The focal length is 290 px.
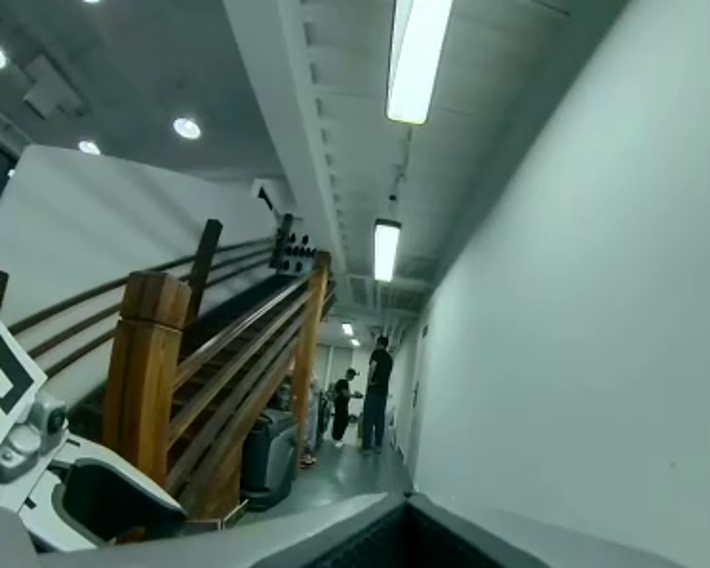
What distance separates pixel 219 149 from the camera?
11.852ft

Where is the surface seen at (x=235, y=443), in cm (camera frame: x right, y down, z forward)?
(-77.4, 92.9, 155.0)

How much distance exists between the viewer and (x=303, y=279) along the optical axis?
2.457 meters

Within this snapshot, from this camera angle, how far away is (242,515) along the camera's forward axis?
1484 mm

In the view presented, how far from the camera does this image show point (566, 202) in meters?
0.781

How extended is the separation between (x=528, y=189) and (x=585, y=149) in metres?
0.401

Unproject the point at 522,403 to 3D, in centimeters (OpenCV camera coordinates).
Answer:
(56.7, 38.6, 80.6)

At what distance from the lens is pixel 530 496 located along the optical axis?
0.589 meters

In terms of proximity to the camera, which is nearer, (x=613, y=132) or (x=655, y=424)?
(x=655, y=424)

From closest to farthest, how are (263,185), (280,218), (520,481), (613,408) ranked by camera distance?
(613,408) < (520,481) < (263,185) < (280,218)

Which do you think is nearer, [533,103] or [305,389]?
[533,103]

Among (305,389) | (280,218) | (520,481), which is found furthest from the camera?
(280,218)

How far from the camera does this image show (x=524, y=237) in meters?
1.067

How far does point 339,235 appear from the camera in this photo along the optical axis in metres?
2.973

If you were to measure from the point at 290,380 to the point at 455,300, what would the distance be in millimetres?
1709

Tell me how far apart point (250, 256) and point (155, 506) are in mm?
4152

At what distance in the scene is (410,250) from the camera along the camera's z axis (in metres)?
3.119

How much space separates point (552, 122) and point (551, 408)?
105.0 cm

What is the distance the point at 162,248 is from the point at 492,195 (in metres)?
2.783

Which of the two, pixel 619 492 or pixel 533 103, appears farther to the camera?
pixel 533 103

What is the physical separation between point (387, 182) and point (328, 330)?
262.5cm

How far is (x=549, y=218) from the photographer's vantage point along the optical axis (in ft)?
2.896

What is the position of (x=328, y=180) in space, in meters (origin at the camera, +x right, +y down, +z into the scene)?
(-0.208, -0.786, 2.222)
